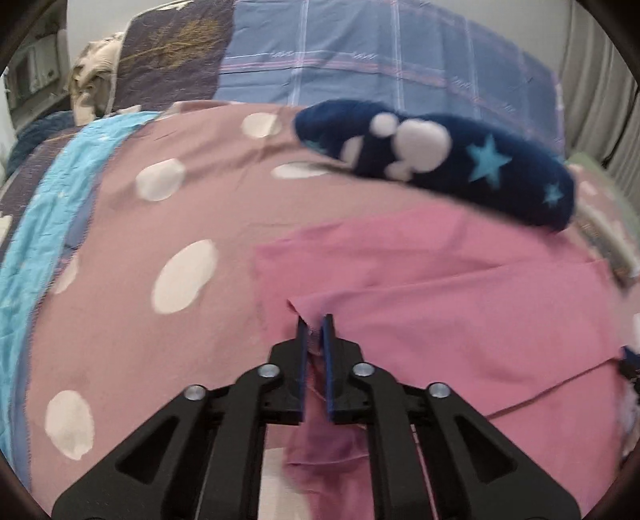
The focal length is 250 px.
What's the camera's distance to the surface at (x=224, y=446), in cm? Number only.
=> 4.5
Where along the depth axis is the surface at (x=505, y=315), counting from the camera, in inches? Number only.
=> 5.5
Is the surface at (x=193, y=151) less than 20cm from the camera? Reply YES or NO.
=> NO
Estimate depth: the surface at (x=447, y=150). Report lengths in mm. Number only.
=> 215
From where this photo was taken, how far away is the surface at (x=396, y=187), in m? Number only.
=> 0.249
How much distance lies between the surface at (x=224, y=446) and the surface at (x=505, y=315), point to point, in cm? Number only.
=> 18.7
